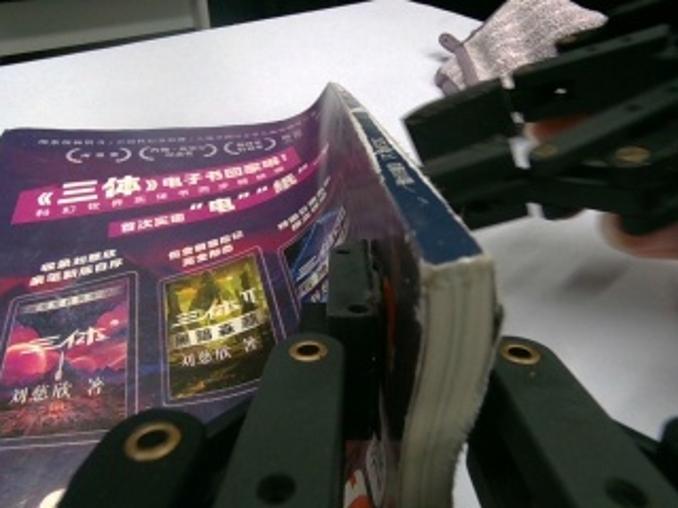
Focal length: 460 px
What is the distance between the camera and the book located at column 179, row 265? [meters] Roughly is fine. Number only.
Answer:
0.18
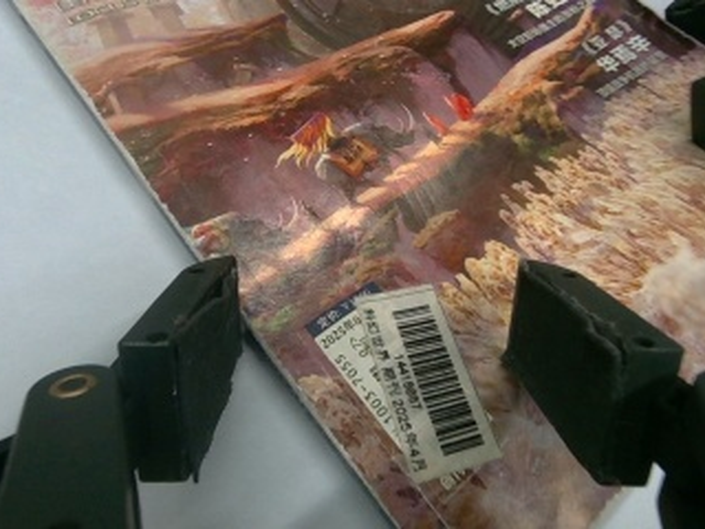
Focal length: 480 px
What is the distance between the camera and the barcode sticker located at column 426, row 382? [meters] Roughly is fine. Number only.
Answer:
0.10
